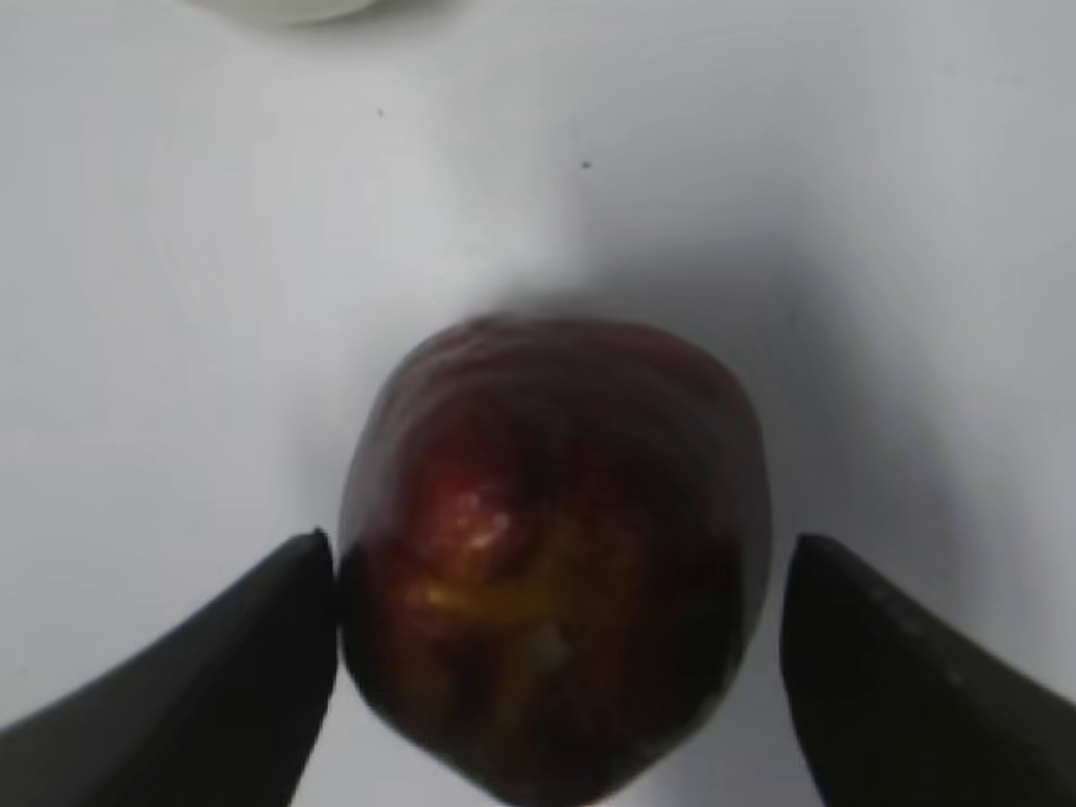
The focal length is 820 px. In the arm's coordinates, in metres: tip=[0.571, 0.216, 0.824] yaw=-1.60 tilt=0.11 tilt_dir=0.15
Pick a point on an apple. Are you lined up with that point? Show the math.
Apple: at (555, 545)
Spot straight below the gripper: (558, 603)
Error right in the image ≈ -0.001 m
Error up in the image ≈ 0.020 m
Image right, in the arm's axes = (cos(yaw), sin(yaw)) = (cos(-1.60), sin(-1.60)) = (-0.029, -1.000)
Image up, in the arm's axes = (-sin(yaw), cos(yaw)) = (1.000, -0.029)
Move = error right × image right + error up × image up = -0.001 × (-0.029, -1.000) + 0.020 × (1.000, -0.029) = (0.020, 0.000) m
Target = tip + move = (0.571, 0.216) + (0.020, 0.000) = (0.591, 0.216) m
Length of the move = √(0.020² + 0.000²) = 0.02000 m
Lined up (within 0.02 m)? 0.02000 ≥ 0.02, so no
